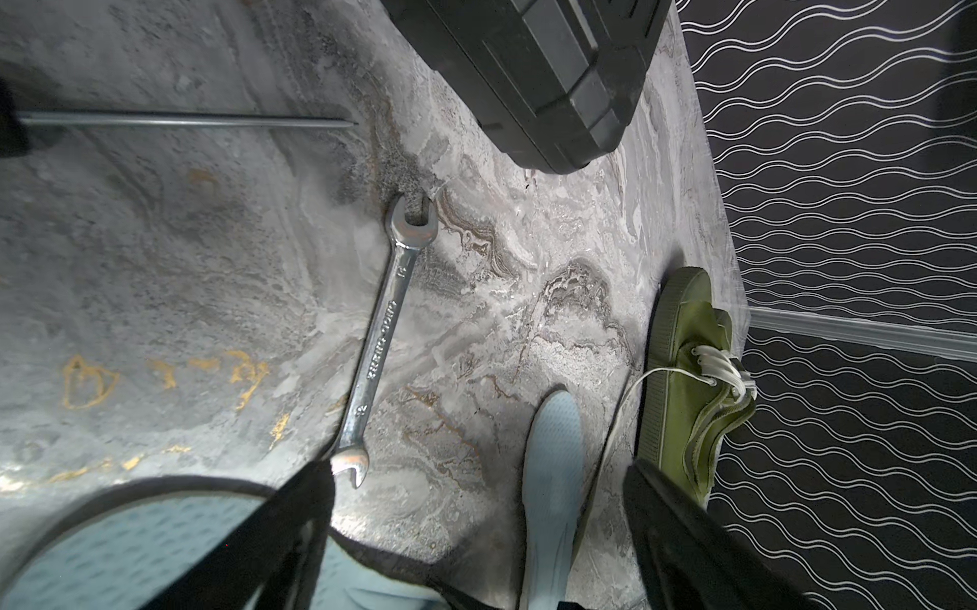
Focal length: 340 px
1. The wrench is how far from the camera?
184 mm
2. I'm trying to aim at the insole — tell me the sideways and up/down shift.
left 130 mm, down 51 mm
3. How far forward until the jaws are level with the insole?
11 mm
